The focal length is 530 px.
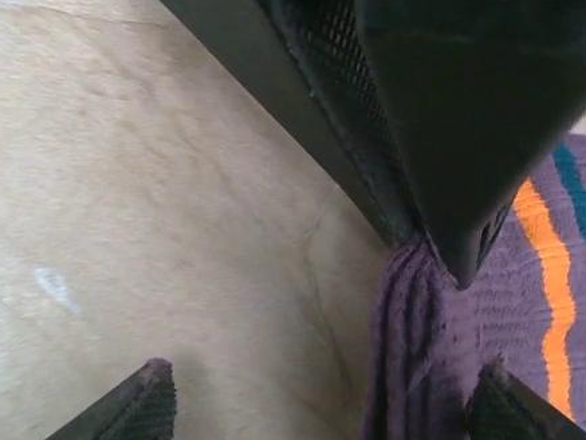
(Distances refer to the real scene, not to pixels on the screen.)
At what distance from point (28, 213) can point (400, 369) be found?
7.7 centimetres

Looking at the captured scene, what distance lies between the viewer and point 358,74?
0.199ft

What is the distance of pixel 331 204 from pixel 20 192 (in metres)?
0.07

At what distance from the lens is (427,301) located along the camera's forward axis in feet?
0.32

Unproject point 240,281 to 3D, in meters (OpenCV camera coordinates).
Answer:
(-0.011, 0.013, 0.115)

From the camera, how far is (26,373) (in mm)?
99

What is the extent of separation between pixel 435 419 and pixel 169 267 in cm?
6.0

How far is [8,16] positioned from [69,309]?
61 mm

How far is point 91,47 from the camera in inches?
4.47

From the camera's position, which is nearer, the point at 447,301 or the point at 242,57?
the point at 242,57

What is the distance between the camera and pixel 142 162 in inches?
4.44

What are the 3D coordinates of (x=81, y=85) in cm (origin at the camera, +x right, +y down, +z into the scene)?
(-4.4, -2.8, 11.2)

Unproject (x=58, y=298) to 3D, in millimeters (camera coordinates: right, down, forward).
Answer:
(-45, 15, 103)

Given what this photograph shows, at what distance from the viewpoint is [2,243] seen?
0.335 ft

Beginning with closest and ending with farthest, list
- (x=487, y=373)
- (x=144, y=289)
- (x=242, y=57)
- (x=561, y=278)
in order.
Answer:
(x=242, y=57), (x=487, y=373), (x=144, y=289), (x=561, y=278)

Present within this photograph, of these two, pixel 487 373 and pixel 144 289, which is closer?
pixel 487 373

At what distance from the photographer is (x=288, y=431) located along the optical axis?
0.369ft

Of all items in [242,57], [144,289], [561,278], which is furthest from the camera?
[561,278]

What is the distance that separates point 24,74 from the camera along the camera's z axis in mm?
109

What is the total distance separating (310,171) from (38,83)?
6.0 centimetres

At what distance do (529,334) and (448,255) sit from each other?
0.05 metres

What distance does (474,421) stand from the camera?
0.10m
